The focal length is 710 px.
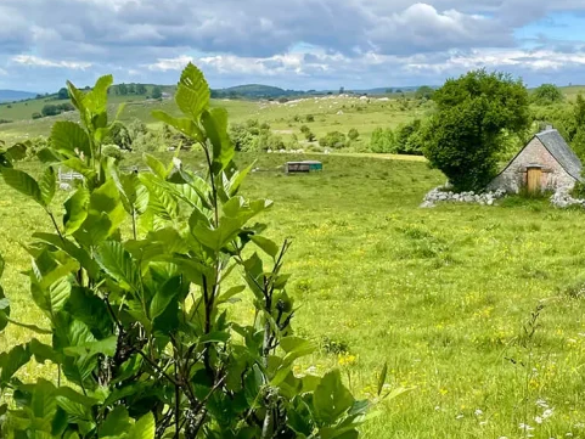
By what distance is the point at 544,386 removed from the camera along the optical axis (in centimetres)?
849

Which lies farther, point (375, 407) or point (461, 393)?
point (461, 393)

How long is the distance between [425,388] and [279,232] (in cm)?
1816

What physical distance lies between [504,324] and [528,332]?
1.53m

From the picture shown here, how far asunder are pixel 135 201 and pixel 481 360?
9.30 meters

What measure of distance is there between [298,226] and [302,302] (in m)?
13.3

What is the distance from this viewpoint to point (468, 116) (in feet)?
160

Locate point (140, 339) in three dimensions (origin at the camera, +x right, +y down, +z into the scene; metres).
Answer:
(-0.39, 0.32, 1.96)

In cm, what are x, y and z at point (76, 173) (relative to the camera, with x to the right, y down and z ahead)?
(-62, -13, 221)

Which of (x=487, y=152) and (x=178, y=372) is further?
(x=487, y=152)

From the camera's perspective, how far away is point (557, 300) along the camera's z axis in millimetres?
13864

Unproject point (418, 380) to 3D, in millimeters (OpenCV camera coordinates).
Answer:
(1754, 2221, 9613)

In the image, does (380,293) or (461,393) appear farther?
(380,293)

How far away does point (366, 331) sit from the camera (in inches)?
519

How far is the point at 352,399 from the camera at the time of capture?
2068 millimetres

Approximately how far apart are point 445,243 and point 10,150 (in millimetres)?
19865

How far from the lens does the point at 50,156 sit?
215cm

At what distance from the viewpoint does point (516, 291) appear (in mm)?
15635

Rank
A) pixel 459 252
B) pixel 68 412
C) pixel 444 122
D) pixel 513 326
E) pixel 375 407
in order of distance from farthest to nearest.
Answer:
pixel 444 122 > pixel 459 252 > pixel 513 326 > pixel 375 407 > pixel 68 412

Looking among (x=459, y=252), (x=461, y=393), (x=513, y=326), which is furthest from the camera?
(x=459, y=252)

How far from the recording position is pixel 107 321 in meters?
1.90

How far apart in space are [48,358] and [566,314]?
12.6 metres

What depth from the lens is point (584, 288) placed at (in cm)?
1440
